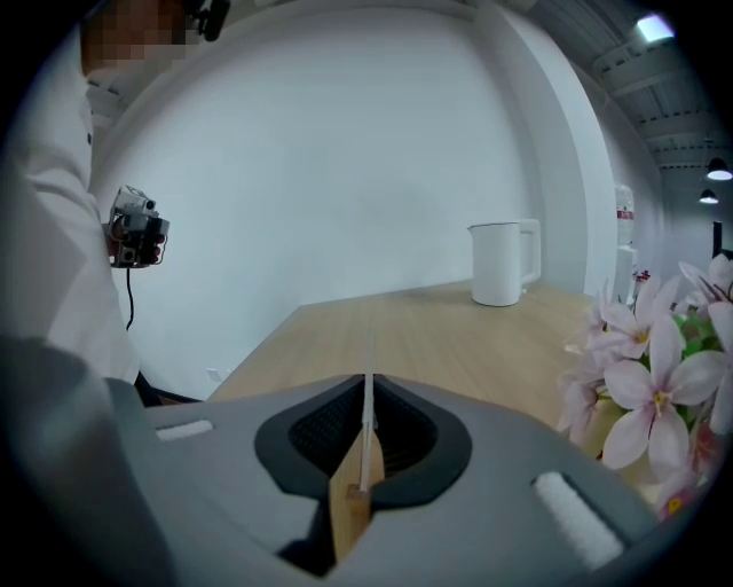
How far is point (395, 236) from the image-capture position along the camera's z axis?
0.652 m

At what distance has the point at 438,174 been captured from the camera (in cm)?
58.9

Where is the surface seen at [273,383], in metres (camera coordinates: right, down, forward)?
(-0.166, 0.162, 0.259)

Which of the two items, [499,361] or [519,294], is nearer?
[499,361]

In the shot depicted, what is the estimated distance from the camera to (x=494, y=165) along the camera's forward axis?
1.863 ft

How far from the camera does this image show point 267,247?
2.145 feet

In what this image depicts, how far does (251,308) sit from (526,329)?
97.7 centimetres

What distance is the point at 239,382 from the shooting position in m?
0.264

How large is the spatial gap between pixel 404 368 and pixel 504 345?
18.6 centimetres

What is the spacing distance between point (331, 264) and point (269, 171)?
47.8cm

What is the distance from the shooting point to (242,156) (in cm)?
54.9

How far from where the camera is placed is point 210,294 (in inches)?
27.64

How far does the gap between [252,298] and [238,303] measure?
0.090 metres

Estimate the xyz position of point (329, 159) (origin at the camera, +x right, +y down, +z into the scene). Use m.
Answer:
(-0.151, -0.509, 0.572)

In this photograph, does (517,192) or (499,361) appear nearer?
(499,361)

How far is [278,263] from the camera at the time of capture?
67.1 cm

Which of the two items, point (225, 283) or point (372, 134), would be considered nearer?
point (372, 134)

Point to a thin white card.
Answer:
(369, 365)
